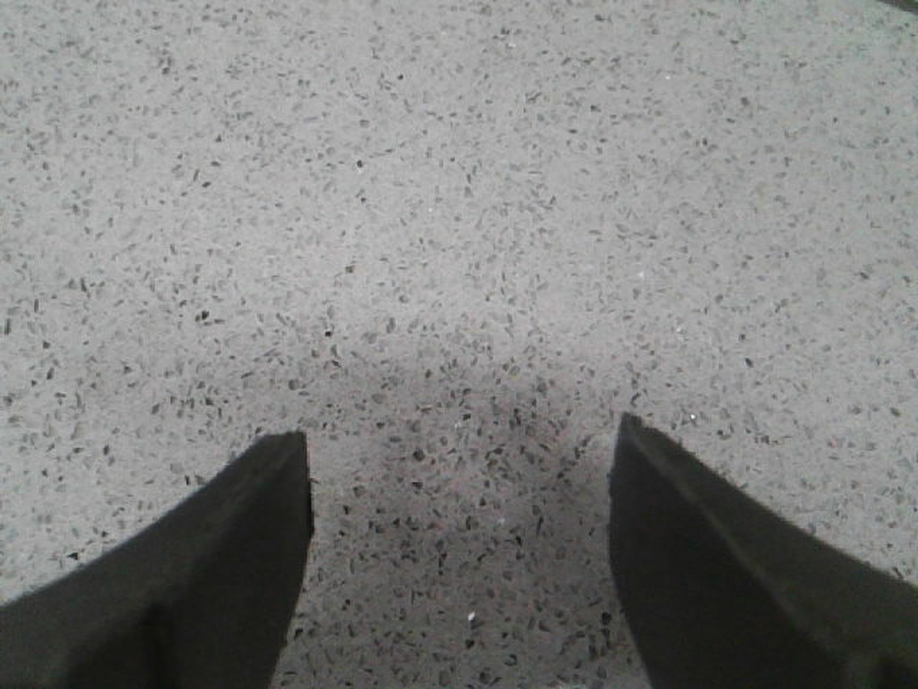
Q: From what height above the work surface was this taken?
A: Around 18.1cm
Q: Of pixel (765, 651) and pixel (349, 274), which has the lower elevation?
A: Pixel (349, 274)
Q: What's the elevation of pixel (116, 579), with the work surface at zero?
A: Around 10.3cm
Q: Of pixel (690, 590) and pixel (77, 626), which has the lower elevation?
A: Pixel (690, 590)
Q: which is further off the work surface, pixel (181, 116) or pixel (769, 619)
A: Pixel (769, 619)
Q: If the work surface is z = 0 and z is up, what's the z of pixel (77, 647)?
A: Around 11.5cm
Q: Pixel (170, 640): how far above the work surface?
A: Around 10.4cm
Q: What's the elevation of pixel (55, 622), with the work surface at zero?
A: Around 11.0cm
